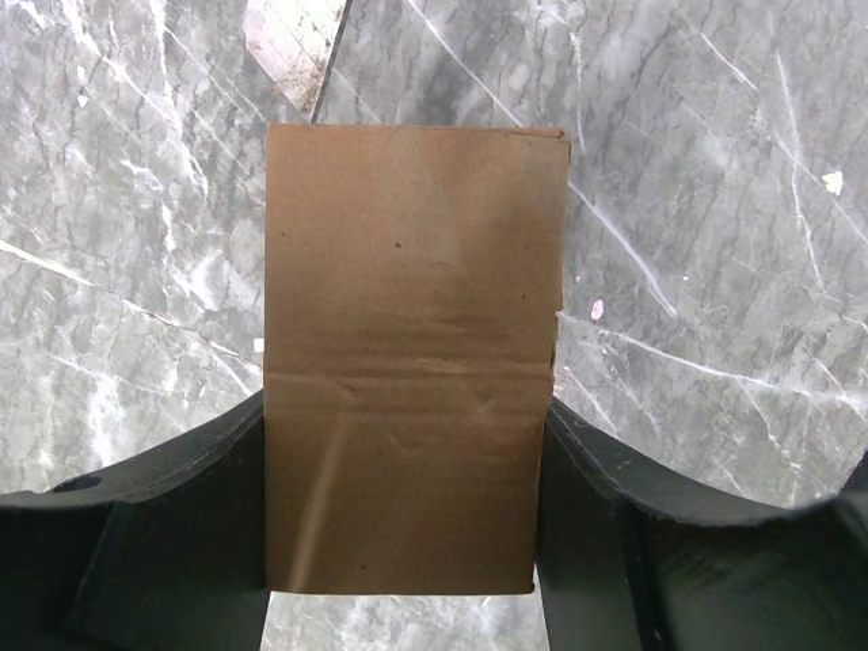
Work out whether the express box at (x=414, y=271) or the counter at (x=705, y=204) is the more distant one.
the counter

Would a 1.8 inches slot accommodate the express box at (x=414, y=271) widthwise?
no

